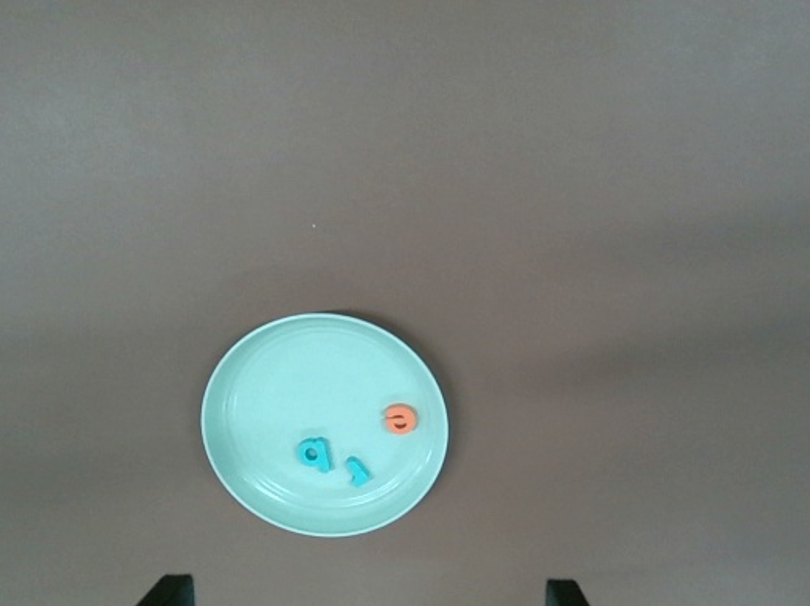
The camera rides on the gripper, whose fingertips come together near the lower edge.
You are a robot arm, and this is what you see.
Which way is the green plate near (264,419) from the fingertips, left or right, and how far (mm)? left by 111 mm
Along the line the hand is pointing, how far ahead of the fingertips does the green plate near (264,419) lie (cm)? 33.9 cm
